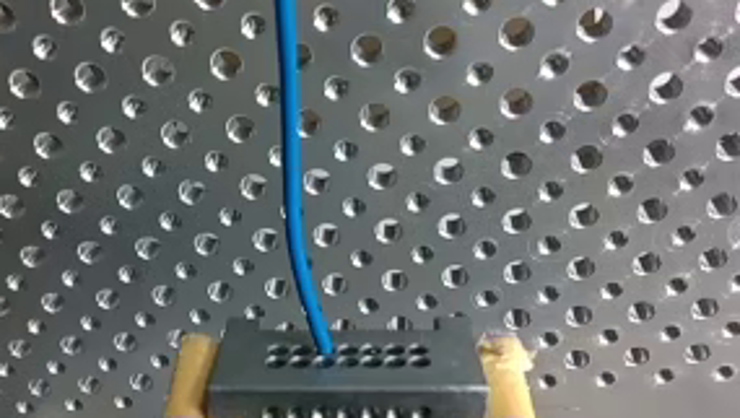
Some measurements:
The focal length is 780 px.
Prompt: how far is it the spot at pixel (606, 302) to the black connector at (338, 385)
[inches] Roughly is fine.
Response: ~7in

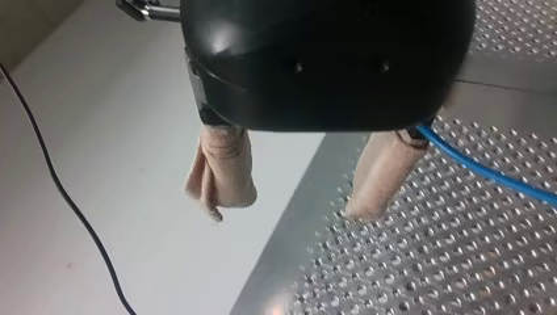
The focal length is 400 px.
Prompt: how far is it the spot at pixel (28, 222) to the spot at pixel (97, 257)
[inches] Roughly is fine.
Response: ~15in

